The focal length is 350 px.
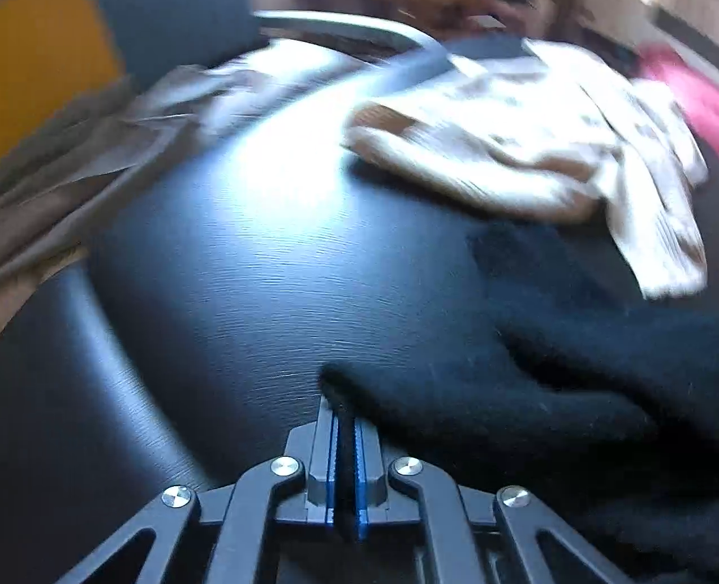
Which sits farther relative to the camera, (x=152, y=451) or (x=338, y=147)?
(x=338, y=147)

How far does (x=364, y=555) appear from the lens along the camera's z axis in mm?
121

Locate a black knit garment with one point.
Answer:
[551,363]

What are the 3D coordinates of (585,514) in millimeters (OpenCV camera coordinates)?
(104, 99, 108)

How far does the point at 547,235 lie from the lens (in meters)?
0.20

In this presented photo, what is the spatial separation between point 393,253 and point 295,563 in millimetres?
178

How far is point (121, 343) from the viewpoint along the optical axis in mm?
178

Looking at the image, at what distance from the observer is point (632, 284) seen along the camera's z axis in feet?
0.61

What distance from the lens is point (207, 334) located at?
7.19 inches

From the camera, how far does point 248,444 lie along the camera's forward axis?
15.1 cm

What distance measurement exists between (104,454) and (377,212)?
228mm

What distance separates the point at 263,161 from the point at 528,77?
1.055 feet

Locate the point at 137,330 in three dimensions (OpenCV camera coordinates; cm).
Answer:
(-13.7, 2.3, 18.4)

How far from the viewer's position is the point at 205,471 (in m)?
0.14

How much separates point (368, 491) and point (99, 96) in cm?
72.0

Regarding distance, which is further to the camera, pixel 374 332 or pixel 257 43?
pixel 257 43

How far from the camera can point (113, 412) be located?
0.507 feet
